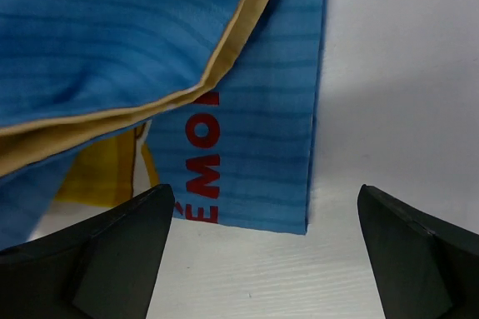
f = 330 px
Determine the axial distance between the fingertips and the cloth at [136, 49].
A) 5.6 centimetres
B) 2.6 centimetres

A)

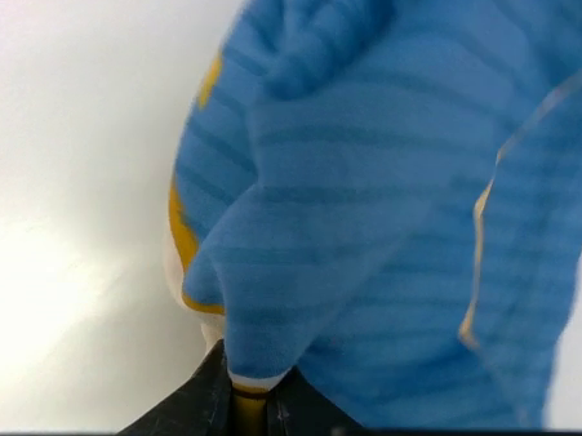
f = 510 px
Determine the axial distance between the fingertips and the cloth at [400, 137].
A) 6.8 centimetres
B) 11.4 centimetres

A)

